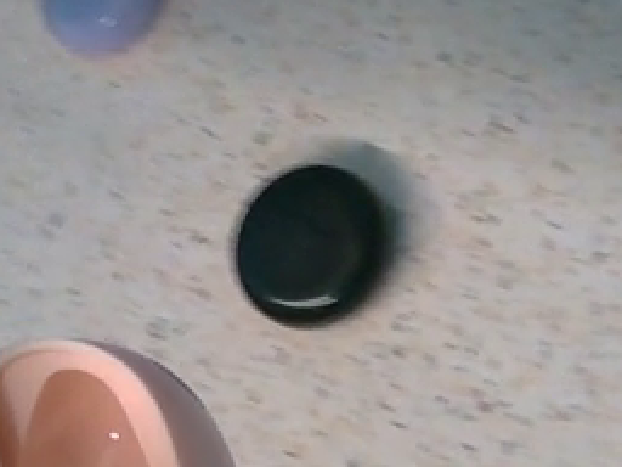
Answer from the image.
Q: Is the spot at (389, 215) out past 10cm from the camera? Answer yes or no.
A: yes
Q: Is the spot at (185, 419) out past 20cm from the camera? Answer yes or no.
A: no
Q: Is the spot at (304, 460) out past 50cm from the camera? Answer yes or no.
A: no
Q: Is the spot at (280, 37) out past 10cm from the camera? Answer yes or no.
A: yes
Q: Is the spot at (550, 237) out past 60cm from the camera? Answer yes or no.
A: no
Q: Is the spot at (314, 397) out past 40cm from the camera? Answer yes or no.
A: no
Q: Could you estimate how far the spot at (122, 215) is from the camera, in centimeters? No need to be exact.
A: approximately 33cm
